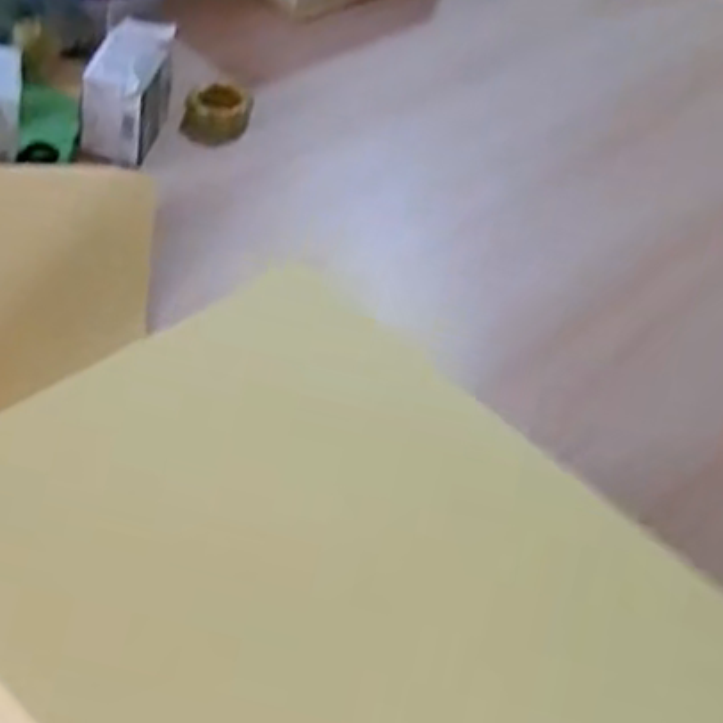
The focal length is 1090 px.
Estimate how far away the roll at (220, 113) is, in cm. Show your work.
Endpoints: (182, 112), (252, 112)
Real span ≈ 7.3 cm
Span in pixels = 252 − 182 = 70 px
Depth = focal length × real span ÷ span in pixels = 1090 × 7.3 ÷ 70 = 113.7 cm
